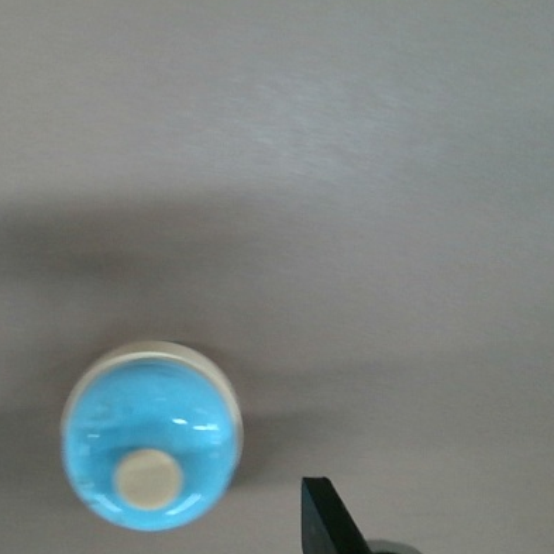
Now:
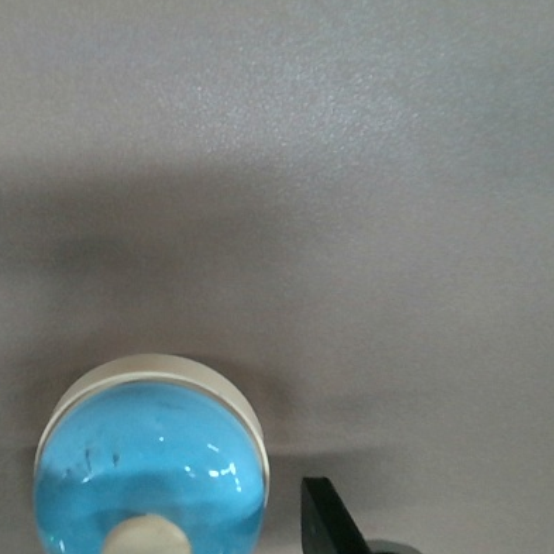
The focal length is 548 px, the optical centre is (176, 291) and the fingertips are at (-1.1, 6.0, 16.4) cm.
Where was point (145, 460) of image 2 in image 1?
[147, 413]
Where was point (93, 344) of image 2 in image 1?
[110, 332]
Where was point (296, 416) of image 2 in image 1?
[267, 386]
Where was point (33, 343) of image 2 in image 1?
[65, 330]
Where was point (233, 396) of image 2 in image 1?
[215, 371]
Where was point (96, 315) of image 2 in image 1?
[113, 310]
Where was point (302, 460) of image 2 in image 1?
[273, 420]
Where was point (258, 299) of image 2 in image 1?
[236, 299]
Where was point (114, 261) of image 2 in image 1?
[127, 271]
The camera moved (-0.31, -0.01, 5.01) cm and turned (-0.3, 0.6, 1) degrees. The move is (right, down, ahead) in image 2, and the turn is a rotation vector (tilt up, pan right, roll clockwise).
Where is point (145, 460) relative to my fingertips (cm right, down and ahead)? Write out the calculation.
In image 1: (147, 413)
Lens distortion: small
With the camera's turn undone = (147, 413) rotated by (0.3, -0.6, -1) degrees = (143, 411)
Parallax in y = 411 - 460 = -49 px
Pixels from centre = 411 - 291 = 120 px
Depth = (focal length * move down - pixels from centre * move ahead) / parallax = (548 * (-0.01) - 120 * 5.01) / (-49) = (-5.48 - 601.2) / (-49) = -606.68 / (-49) = 12.4 cm
Right of the camera = (x - centre x) * depth / focal length = (145 - 176) * 12.4 / 548 = -0.7 cm
Down from the camera = (y - centre y) * depth / focal length = (460 - 291) * 12.4 / 548 = 3.8 cm
Offset = (right, down, depth) - fingertips = (-0.7, 3.8, 12.4) - (-1.1, 6.0, 16.4) = (0.4, -2.2, -4.0) cm
Would the fingertips close on that exact spot? no
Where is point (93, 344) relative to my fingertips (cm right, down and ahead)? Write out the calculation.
In image 1: (110, 332)
Lens distortion: small
With the camera's turn undone = (110, 332) rotated by (0.3, -0.6, -1) degrees = (105, 330)
Parallax in y = 330 - 344 = -14 px
Pixels from centre = 330 - 291 = 39 px
Depth = (focal length * move down - pixels from centre * move ahead) / parallax = (548 * (-0.01) - 39 * 5.01) / (-14) = (-5.48 - 195.39) / (-14) = -200.87 / (-14) = 14.3 cm
Right of the camera = (x - centre x) * depth / focal length = (93 - 176) * 14.3 / 548 = -2.2 cm
Down from the camera = (y - centre y) * depth / focal length = (344 - 291) * 14.3 / 548 = 1.4 cm
Offset = (right, down, depth) - fingertips = (-2.2, 1.4, 14.3) - (-1.1, 6.0, 16.4) = (-1.1, -4.6, -2.1) cm
Would the fingertips close on that exact spot? no
